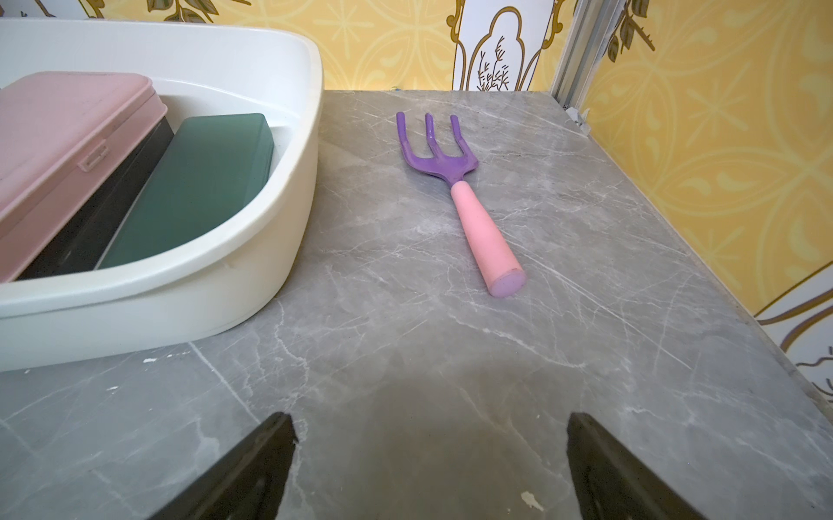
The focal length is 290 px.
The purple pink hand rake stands 1.0 in high.
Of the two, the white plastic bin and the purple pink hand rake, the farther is the purple pink hand rake.
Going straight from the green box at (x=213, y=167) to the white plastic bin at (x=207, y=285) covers 5.4 in.
